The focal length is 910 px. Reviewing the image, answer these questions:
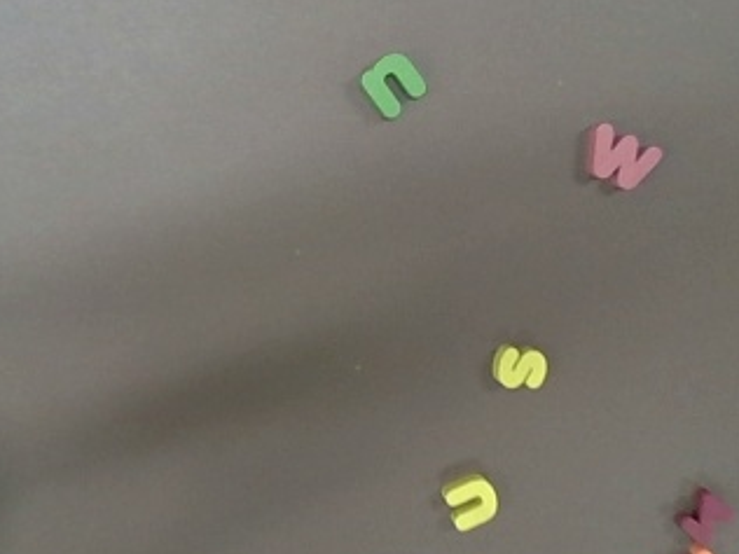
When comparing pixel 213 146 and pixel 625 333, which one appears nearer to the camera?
pixel 213 146

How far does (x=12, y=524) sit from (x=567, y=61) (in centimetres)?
33.1

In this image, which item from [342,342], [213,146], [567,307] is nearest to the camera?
[213,146]

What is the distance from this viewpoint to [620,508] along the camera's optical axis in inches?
18.95

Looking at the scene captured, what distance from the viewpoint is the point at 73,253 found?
384 mm

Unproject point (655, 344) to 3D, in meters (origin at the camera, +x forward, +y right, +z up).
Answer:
(0.468, 0.141, -0.034)

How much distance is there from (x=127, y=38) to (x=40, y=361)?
145mm

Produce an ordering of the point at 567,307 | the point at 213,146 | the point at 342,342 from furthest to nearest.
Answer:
1. the point at 567,307
2. the point at 342,342
3. the point at 213,146

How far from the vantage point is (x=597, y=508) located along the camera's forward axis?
0.48m

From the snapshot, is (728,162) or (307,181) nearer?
(307,181)

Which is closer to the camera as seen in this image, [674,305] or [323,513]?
[323,513]

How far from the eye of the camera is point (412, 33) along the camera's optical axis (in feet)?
1.33

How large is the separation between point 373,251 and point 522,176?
0.08 meters

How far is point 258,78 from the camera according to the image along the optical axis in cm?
39.2

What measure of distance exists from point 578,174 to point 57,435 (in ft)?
0.89

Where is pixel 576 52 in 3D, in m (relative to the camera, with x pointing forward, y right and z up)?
(0.429, 0.093, 0.103)

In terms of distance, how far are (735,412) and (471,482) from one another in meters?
0.15

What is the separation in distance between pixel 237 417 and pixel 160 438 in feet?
0.12

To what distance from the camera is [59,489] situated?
0.40m

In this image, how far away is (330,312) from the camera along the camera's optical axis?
1.378ft

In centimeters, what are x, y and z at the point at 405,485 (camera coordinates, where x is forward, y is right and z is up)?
(44.7, 1.7, -10.2)

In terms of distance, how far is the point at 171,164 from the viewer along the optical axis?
0.39m

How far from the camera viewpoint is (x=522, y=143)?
0.43 metres
